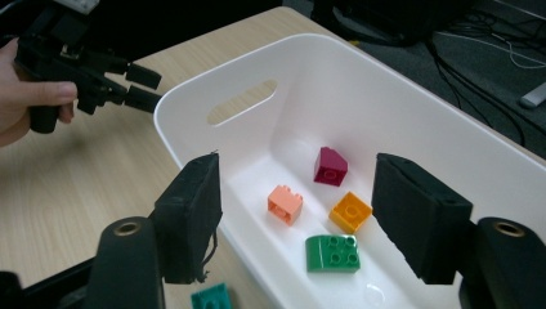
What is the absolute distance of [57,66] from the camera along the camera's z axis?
26.4cm

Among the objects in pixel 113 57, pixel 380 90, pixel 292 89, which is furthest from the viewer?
pixel 113 57

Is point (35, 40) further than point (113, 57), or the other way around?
point (113, 57)

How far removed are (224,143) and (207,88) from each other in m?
0.07

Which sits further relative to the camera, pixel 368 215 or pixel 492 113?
pixel 492 113

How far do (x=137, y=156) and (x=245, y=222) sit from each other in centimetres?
17.3

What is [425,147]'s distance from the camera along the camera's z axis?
239mm

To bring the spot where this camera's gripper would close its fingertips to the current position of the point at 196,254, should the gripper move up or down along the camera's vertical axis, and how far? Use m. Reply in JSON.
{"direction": "down", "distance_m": 0.020}

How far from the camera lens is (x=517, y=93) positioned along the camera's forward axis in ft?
4.62

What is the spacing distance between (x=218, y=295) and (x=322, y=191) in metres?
0.16

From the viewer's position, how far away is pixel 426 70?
1512 millimetres

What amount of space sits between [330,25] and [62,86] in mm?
1606

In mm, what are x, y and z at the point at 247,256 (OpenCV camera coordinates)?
(-12, 52, 142)

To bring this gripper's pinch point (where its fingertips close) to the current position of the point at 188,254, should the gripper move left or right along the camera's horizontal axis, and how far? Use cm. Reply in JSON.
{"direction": "left", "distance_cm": 3.0}

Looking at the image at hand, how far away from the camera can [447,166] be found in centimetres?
23.0

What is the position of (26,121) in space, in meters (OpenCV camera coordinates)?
(-0.265, -0.035, 0.299)

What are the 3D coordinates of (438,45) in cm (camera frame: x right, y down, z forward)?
(98.7, -64.5, 165.2)

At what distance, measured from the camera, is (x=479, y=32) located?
1.74 metres

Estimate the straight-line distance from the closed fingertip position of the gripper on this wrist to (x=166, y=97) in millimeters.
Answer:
142

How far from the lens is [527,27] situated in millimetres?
1776

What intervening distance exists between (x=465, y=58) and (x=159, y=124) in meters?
1.89

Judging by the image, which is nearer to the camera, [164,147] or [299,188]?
[299,188]

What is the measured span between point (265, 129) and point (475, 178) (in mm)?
207

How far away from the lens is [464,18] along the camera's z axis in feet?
6.05

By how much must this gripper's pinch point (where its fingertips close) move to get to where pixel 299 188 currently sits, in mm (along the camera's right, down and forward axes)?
(23, 34, 216)

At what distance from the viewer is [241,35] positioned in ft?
1.75

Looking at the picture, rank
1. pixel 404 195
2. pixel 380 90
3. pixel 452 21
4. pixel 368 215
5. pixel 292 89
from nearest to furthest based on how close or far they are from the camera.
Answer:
1. pixel 404 195
2. pixel 380 90
3. pixel 368 215
4. pixel 292 89
5. pixel 452 21
